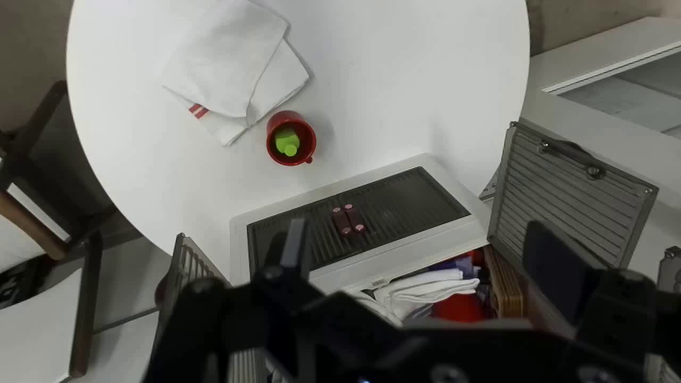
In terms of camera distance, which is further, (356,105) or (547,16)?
(547,16)

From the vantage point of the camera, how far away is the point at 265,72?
71.0cm

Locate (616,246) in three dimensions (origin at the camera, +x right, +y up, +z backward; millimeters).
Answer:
(296, -57, -419)

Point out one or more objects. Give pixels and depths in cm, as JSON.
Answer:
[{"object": "round white table", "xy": [420, 79], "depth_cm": 78.5}, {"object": "folded cloth", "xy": [228, 58], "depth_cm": 68.7}]

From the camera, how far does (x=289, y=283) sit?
11.2cm

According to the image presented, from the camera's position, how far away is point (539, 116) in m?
1.166

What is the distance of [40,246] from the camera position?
90.9cm

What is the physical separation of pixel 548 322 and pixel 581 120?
77.4 centimetres

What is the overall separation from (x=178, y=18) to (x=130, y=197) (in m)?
0.354

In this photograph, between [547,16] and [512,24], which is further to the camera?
[547,16]

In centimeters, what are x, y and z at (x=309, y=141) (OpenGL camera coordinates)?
(-6.1, 9.8, -74.8)

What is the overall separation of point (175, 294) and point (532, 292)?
479mm

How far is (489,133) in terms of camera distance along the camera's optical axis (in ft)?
2.870

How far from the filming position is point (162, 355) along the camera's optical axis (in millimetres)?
85

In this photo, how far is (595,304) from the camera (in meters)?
0.097

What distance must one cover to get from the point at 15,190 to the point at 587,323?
3.754ft

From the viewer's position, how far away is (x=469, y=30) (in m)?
0.759
